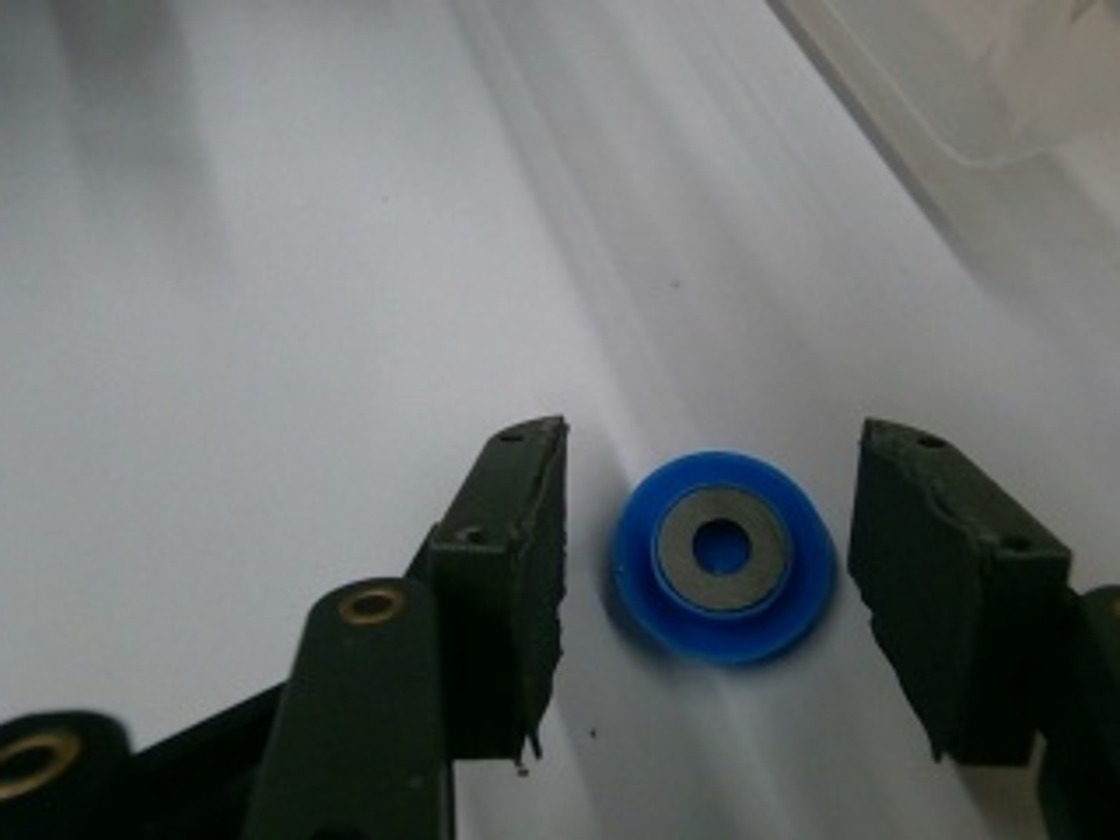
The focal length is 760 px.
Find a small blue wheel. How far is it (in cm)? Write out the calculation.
Pixel: (722, 568)
Endpoints: (644, 482), (800, 638)
Size in the image = √((800 − 644)² + (638 − 482)²) = 221 px
Physical size ≈ 2.9 cm
Depth = focal length × physical size / size in the image = 760 × 2.9 / 221 = 10.0 cm
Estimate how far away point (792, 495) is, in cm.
10.6
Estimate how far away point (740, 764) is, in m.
0.098
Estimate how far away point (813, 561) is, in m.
0.103
